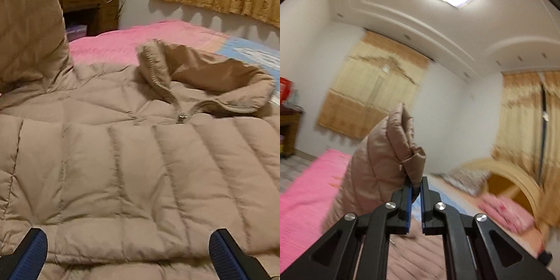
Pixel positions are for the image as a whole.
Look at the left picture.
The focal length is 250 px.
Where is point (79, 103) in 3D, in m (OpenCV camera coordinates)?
(-0.075, -0.047, 0.300)

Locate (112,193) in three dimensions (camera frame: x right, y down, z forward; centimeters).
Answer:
(-2.1, 4.0, 18.2)

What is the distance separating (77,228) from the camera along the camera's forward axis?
0.16m

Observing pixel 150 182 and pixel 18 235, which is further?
pixel 150 182

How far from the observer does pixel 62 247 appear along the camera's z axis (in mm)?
141

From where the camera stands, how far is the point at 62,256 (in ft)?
0.45

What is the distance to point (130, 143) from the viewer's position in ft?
0.69

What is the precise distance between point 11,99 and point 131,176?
0.20 metres

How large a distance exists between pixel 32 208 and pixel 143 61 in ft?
0.89

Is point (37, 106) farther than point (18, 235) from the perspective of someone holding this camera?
Yes

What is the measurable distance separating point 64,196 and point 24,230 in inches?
1.60

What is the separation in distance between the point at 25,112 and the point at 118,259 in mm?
206

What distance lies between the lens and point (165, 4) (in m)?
1.98

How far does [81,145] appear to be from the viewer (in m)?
0.20

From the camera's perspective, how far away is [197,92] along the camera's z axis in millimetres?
392

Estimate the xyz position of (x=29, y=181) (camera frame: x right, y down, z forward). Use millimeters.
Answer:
(-86, 31, 176)

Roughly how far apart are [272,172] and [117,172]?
131 millimetres

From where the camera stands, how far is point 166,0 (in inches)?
75.07

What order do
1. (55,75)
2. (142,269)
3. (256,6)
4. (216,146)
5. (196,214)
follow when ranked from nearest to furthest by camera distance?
(142,269), (196,214), (216,146), (55,75), (256,6)

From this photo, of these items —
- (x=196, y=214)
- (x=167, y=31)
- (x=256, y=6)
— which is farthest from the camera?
(x=256, y=6)

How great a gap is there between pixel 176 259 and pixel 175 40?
2.703 ft

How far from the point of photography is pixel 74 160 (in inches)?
7.62

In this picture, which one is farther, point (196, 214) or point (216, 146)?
point (216, 146)
